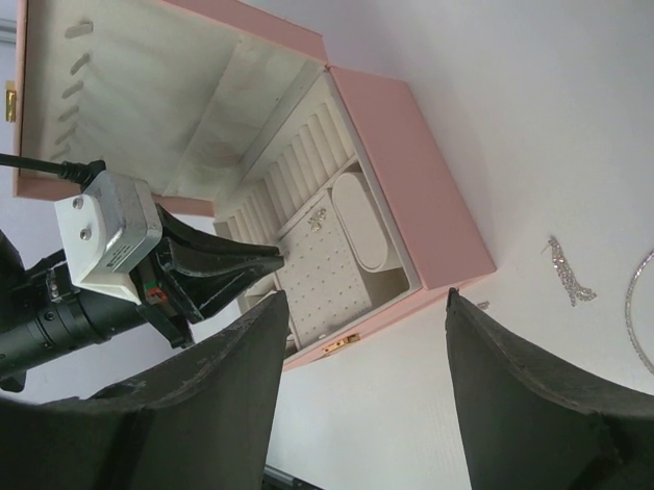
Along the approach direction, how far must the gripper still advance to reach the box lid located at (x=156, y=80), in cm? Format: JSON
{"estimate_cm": 20.9}
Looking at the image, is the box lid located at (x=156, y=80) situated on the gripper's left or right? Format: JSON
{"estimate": "left"}
